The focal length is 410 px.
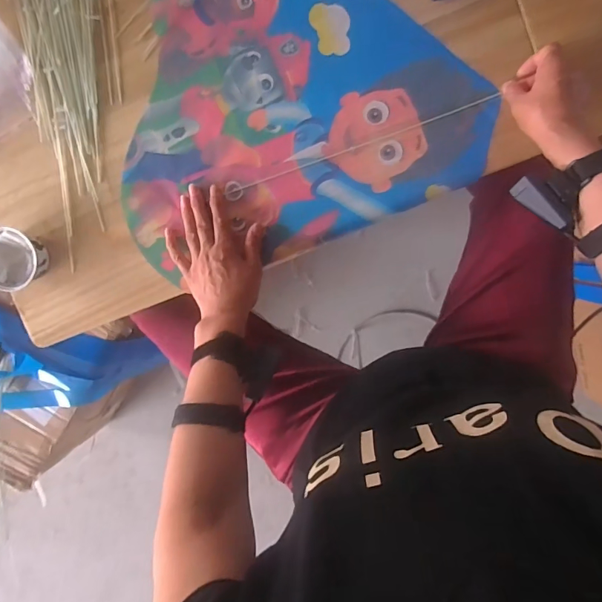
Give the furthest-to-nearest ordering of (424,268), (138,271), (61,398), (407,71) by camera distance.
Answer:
(424,268) > (61,398) > (138,271) > (407,71)

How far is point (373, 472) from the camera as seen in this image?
283 mm

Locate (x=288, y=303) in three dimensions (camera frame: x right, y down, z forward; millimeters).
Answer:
(-32, 7, 1141)

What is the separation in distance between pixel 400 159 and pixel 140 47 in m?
0.382

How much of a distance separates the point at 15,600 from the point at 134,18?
5.472 ft

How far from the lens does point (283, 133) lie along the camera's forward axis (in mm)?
555

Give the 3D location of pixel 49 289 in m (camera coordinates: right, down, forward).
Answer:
(-0.354, -0.018, 0.606)

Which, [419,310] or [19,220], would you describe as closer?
[19,220]

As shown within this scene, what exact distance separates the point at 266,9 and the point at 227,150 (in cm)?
19.2

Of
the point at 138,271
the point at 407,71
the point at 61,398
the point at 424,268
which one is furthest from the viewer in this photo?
the point at 424,268

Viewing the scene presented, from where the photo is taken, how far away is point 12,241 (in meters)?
0.580

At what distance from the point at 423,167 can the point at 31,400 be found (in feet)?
2.902

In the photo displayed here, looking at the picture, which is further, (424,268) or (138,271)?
(424,268)

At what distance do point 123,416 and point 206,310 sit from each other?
0.832 metres

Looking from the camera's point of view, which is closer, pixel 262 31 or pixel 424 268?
pixel 262 31

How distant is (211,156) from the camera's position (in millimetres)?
562

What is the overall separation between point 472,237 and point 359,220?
0.194 metres

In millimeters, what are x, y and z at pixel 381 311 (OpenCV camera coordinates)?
(225, 28, 1131)

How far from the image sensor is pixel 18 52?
1.893ft

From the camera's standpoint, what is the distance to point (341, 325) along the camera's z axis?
1140 millimetres

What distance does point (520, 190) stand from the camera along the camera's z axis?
42.2 centimetres

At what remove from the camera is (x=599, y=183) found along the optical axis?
1.239ft

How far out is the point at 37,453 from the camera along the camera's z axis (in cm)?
89.7
